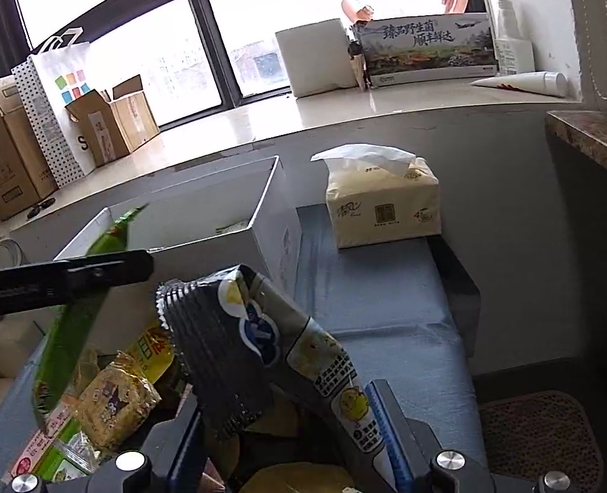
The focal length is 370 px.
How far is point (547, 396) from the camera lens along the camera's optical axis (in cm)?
74.1

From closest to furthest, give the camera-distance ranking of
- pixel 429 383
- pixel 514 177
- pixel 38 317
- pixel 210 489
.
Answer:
pixel 210 489 < pixel 429 383 < pixel 514 177 < pixel 38 317

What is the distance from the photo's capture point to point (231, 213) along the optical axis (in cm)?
51.5

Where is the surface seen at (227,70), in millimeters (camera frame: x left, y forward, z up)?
(218, 1007, 530)

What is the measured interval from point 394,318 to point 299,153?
315mm

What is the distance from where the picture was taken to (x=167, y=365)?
11.65 inches

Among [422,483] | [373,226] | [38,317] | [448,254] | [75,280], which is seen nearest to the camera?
[422,483]

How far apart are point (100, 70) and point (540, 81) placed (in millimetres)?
1205

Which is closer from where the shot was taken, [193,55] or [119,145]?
[119,145]

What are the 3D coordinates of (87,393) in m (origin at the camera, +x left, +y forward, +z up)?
(0.205, 0.289, -0.134)

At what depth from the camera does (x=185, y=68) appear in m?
1.028

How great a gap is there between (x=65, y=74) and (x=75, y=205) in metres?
0.524

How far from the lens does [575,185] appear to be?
1.696 feet

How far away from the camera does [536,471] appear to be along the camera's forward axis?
0.594 metres

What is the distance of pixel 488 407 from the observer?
2.553ft

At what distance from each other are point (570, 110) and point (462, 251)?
31.8 centimetres

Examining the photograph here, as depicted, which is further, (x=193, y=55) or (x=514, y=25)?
(x=193, y=55)

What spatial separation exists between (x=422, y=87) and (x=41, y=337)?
1139 millimetres

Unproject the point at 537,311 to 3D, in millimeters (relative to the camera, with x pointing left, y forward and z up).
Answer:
(-494, 663, -119)

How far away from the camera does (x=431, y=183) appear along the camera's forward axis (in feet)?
1.343

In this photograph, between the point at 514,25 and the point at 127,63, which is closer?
the point at 514,25

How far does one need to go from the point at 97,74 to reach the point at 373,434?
4.182 ft

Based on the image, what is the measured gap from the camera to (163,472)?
67 millimetres
